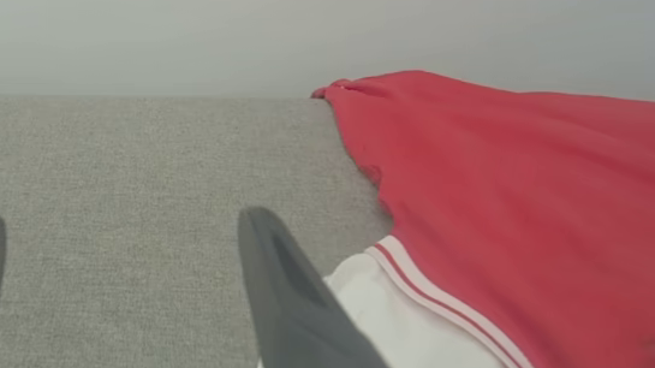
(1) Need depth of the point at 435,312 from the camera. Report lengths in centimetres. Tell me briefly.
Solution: The camera sees the point at 435,312 at a depth of 25.6 cm.
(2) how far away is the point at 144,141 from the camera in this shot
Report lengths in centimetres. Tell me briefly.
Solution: From the viewpoint of this photo, the point at 144,141 is 37.1 cm away.
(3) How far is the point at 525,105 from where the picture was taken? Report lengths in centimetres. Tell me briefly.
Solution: The point at 525,105 appears at a camera distance of 48.3 cm.
